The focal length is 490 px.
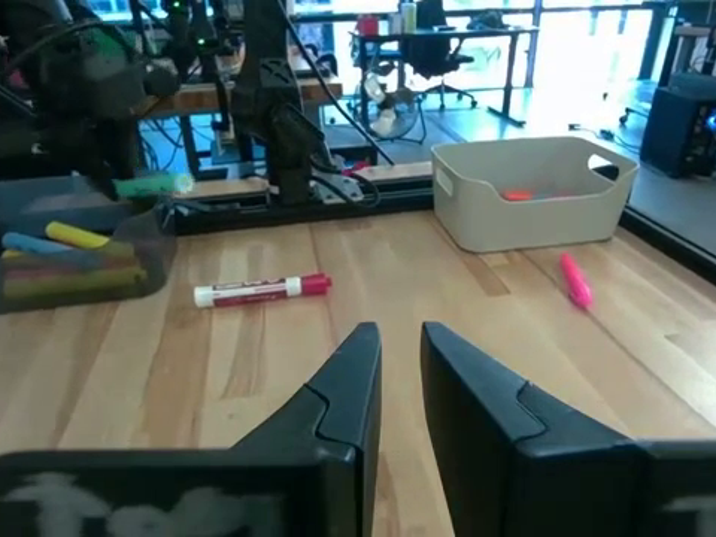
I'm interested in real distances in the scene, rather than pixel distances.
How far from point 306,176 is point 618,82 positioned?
4.834m

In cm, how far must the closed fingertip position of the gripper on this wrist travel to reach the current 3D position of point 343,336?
28.7

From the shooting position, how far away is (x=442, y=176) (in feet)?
1.731

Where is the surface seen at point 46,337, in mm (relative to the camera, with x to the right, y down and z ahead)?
(-258, 58, 403)

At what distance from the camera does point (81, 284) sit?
0.432 m

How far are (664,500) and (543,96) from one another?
16.888ft

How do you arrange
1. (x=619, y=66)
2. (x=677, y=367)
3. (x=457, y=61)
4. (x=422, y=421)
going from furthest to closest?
(x=619, y=66) > (x=457, y=61) > (x=677, y=367) > (x=422, y=421)

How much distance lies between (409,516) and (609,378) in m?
0.180

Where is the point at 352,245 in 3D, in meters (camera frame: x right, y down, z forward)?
(-0.006, -0.025, 0.535)

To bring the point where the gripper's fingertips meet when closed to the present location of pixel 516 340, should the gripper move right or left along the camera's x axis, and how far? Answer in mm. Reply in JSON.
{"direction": "right", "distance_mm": 113}

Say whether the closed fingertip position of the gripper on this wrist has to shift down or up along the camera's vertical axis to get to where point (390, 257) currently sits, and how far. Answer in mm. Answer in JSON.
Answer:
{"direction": "up", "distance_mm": 29}

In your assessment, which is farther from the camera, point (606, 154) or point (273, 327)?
point (606, 154)

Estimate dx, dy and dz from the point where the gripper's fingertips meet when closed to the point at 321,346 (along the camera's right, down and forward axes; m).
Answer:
(-0.040, 0.044, 0.273)

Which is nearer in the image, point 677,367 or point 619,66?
point 677,367

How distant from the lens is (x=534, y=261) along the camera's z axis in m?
0.488

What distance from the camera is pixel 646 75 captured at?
4.257m

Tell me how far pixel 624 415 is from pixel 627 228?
0.301 m

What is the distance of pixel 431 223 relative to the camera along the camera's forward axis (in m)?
0.576

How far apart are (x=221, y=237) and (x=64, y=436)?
290mm

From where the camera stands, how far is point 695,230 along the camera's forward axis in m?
2.366

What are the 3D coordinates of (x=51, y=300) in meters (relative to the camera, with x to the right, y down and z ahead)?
(-0.275, 0.029, 0.435)

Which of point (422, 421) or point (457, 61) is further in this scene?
point (457, 61)

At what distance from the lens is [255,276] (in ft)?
1.573

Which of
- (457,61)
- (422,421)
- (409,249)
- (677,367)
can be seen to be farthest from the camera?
(457,61)

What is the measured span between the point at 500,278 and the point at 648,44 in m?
4.810

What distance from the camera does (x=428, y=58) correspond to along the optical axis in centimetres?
372.4

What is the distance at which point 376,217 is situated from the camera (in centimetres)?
59.9
